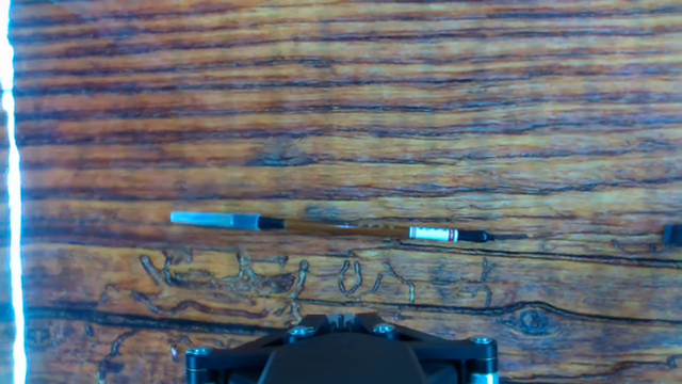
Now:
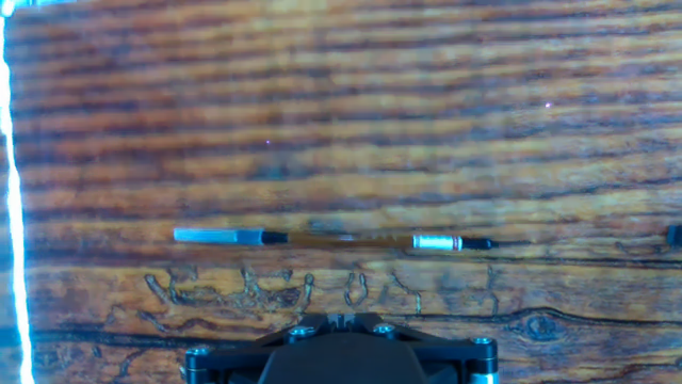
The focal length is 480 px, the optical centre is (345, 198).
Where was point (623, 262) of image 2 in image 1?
[618, 260]
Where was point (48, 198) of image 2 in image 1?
[47, 177]
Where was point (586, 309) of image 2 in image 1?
[580, 305]
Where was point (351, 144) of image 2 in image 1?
[351, 133]
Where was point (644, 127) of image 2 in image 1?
[644, 127]
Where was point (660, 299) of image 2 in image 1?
[653, 297]
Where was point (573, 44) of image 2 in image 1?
[577, 42]
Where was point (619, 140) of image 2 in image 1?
[619, 139]
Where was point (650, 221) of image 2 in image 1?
[647, 219]
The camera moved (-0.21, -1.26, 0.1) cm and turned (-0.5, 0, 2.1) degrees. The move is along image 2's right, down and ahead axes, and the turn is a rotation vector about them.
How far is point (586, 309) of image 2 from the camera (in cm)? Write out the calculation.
Match in image 1: (580, 305)
Lens distortion: small
With the camera's turn undone = (580, 305) rotated by (0.5, 0, -2.1) degrees = (583, 292)
Parallax in y = 292 - 309 = -17 px
Pixels from centre = 292 - 198 = 94 px
Depth = (focal length · move down - pixels from centre · move ahead) / parallax = (480 · (-1.26) - 94 · 0.1) / (-17) = (-604.8 - 9.4) / (-17) = -614.2 / (-17) = 36.1 cm
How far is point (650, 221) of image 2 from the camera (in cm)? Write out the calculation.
Match in image 1: (647, 219)
Lens distortion: small
With the camera's turn undone = (647, 219) rotated by (0.5, 0, -2.1) degrees = (647, 204)
Parallax in y = 204 - 221 = -17 px
Pixels from centre = 204 - 198 = 6 px
Depth = (focal length · move down - pixels from centre · move ahead) / parallax = (480 · (-1.26) - 6 · 0.1) / (-17) = (-604.8 - 0.6) / (-17) = -605.4 / (-17) = 35.6 cm
